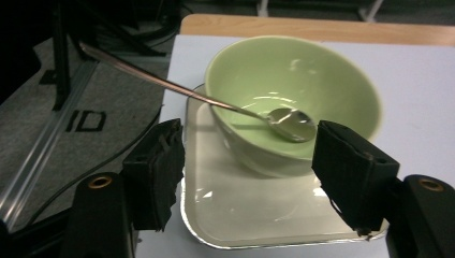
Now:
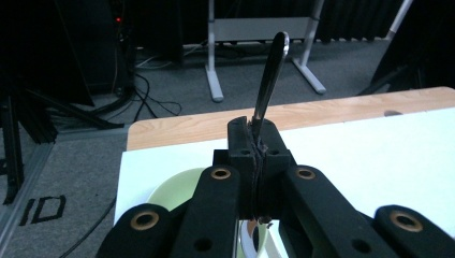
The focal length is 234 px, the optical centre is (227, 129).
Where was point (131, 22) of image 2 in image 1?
out of view
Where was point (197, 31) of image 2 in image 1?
out of view
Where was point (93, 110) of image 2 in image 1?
[138, 34]
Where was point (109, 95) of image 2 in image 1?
[154, 22]
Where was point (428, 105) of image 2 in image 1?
out of view
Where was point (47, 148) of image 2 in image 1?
[92, 66]
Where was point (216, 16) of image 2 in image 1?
out of view
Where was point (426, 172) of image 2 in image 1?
out of view
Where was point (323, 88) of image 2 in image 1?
hidden
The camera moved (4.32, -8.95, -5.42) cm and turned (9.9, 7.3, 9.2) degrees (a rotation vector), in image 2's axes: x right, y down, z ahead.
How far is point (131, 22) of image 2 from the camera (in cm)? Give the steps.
Same point in image 1: out of view, so can't triangulate
Depth by eye ≈ 154.5 cm
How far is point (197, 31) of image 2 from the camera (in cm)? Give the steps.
Same point in image 1: out of view, so can't triangulate
Depth by eye ≈ 177.9 cm
